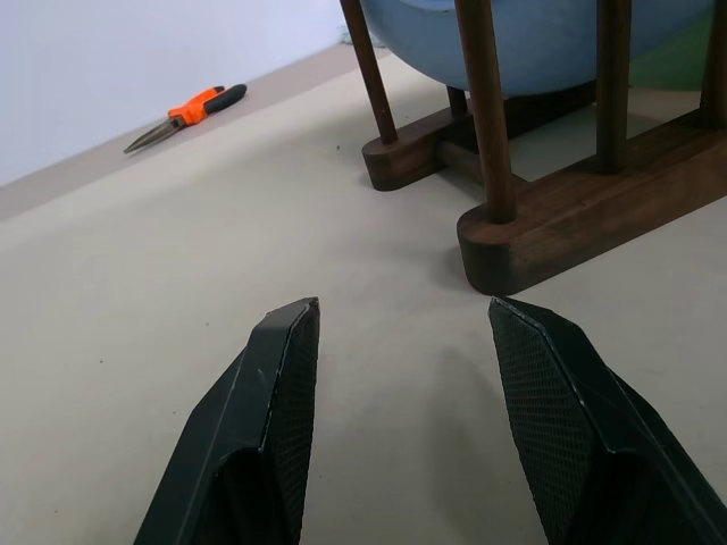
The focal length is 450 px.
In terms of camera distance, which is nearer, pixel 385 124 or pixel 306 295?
pixel 306 295

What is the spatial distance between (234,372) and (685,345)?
9.9cm

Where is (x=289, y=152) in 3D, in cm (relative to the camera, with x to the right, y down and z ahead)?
(-4.7, -8.0, 29.4)

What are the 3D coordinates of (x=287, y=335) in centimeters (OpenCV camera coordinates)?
(-1.3, 1.1, 8.2)

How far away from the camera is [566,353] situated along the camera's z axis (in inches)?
2.81

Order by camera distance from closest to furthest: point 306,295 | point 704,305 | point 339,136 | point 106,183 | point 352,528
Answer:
1. point 352,528
2. point 704,305
3. point 306,295
4. point 339,136
5. point 106,183

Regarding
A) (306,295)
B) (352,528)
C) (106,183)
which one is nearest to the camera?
(352,528)

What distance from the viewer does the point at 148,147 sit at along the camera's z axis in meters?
0.454

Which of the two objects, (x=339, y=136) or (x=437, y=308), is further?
(x=339, y=136)

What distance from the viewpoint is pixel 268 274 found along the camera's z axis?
177 millimetres

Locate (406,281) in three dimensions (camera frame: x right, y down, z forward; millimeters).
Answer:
(15, 2, 149)

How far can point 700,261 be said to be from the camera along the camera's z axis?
0.121 metres

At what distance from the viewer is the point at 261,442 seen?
61 mm

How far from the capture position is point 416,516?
0.282ft

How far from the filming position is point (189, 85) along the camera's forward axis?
1.861ft

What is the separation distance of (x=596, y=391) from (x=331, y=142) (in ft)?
0.818

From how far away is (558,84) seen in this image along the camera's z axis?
0.157 meters

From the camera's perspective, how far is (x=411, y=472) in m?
0.094

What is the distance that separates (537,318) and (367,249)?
0.311 feet

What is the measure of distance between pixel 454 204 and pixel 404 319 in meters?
0.068

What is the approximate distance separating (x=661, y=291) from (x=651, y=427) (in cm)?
7.0

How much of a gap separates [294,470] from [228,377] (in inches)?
0.81

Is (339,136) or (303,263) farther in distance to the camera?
(339,136)
